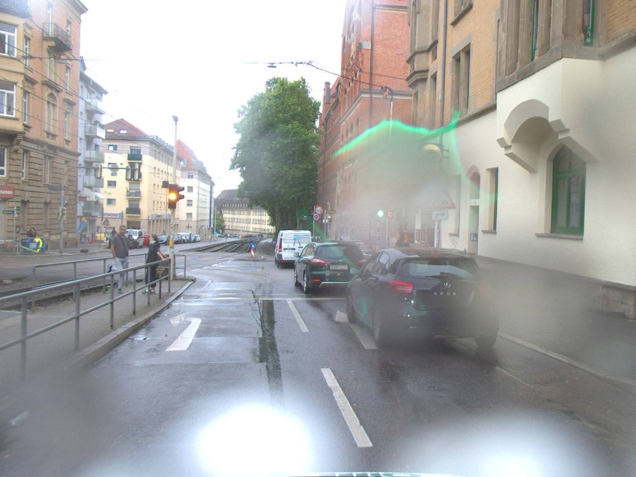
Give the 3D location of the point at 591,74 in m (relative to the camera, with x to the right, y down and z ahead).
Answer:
(5.22, -2.99, 12.10)

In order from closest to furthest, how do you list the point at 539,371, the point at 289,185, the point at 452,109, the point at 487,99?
1. the point at 539,371
2. the point at 487,99
3. the point at 452,109
4. the point at 289,185

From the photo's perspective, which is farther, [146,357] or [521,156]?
[521,156]

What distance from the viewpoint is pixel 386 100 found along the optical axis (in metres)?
48.9

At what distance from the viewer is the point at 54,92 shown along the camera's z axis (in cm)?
4890

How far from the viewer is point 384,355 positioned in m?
8.73

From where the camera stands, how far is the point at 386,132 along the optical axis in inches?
1931

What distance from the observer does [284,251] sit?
32.0 metres

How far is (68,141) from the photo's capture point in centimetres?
5360

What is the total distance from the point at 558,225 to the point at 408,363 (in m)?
8.05

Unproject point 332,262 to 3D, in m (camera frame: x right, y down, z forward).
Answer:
(0.40, 0.62, 17.51)

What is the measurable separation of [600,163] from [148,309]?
955 cm

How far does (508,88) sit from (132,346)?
1014 centimetres

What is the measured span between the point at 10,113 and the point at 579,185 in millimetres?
39132

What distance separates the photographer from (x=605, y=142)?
1215 centimetres

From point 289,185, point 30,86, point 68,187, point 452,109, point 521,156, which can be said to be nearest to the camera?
point 521,156

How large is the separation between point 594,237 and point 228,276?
15.7 metres

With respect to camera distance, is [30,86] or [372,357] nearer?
[372,357]

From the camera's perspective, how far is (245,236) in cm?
4100

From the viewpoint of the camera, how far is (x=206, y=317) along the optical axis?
12.9 meters

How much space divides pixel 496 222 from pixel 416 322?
36.0 ft

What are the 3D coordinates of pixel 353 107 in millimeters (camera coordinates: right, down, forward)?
(3013, -10544, 54003)

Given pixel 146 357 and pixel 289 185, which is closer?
pixel 146 357
